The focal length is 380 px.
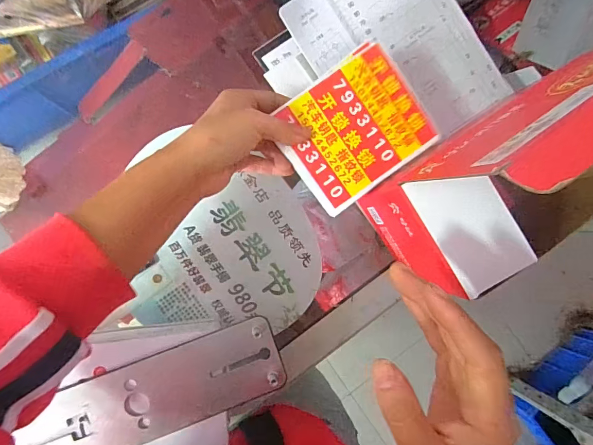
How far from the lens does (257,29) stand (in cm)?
45.6

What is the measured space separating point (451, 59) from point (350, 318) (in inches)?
11.15

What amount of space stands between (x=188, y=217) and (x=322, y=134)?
0.149 m

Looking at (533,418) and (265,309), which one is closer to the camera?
(265,309)

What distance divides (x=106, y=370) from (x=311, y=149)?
0.793ft

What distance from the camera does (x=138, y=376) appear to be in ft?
0.989

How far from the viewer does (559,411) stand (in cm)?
108.4

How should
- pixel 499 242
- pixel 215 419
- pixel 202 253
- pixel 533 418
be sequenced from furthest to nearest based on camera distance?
pixel 533 418
pixel 202 253
pixel 215 419
pixel 499 242

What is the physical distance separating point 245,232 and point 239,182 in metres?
0.049

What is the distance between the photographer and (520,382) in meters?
1.244

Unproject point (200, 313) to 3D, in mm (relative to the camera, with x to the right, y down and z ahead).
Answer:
(-91, 86, 359)

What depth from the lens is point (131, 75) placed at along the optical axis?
19.08 inches

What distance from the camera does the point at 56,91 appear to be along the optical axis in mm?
514

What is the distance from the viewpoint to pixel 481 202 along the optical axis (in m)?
0.255

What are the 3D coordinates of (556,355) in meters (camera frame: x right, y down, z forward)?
(0.897, 0.459, 1.306)

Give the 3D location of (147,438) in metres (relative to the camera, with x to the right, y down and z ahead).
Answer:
(-0.118, 0.170, 0.299)

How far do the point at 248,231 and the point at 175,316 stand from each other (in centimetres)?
10.5

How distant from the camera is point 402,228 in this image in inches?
12.04

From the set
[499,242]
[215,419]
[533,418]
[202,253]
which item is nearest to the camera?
[499,242]

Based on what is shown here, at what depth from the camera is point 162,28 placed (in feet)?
1.598

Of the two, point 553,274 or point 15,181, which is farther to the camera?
point 553,274

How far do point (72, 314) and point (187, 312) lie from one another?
153 millimetres

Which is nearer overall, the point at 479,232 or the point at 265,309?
the point at 479,232
